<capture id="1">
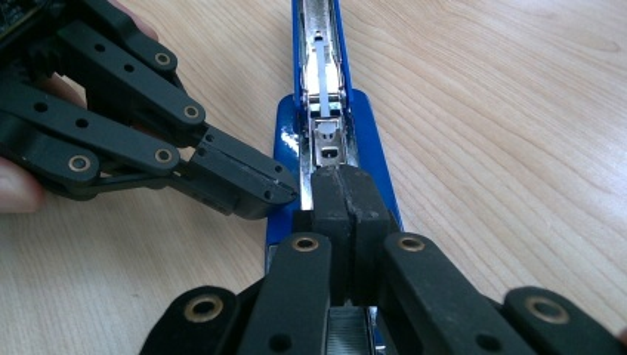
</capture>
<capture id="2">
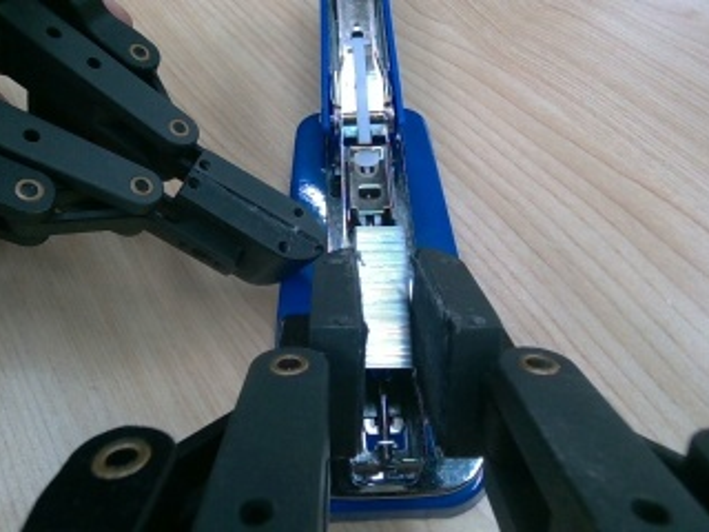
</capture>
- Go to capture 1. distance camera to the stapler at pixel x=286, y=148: 15 cm
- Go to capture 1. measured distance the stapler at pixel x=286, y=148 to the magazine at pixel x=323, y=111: 3 cm
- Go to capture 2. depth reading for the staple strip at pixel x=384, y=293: 10 cm
